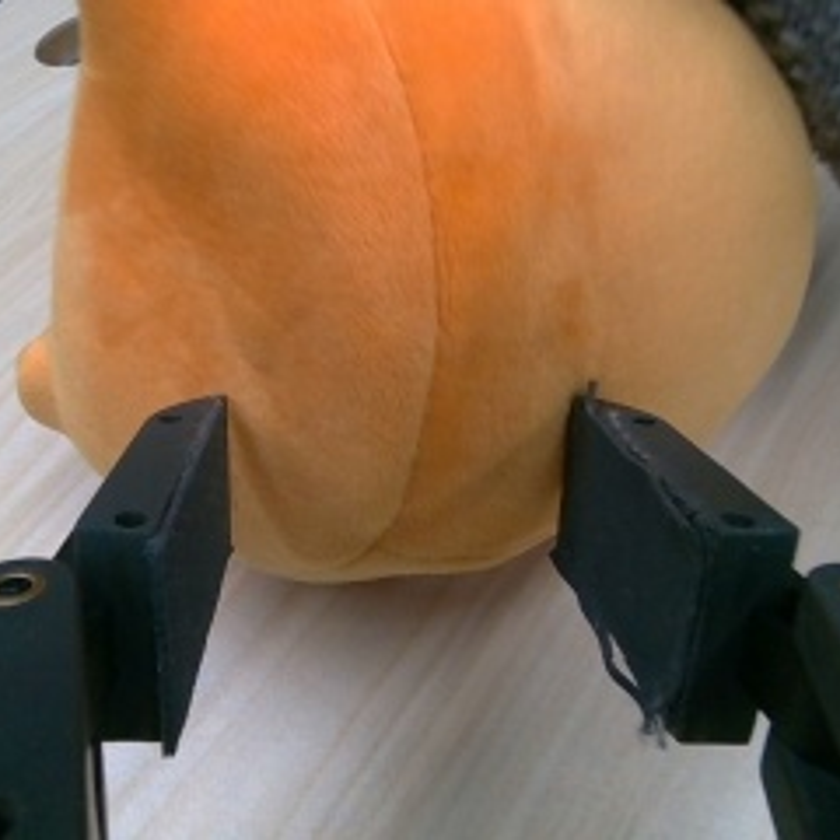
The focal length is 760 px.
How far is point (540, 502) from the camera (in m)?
0.11
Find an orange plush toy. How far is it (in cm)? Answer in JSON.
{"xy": [418, 264], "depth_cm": 10.5}
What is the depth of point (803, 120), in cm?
13.6
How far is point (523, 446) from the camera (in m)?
0.10
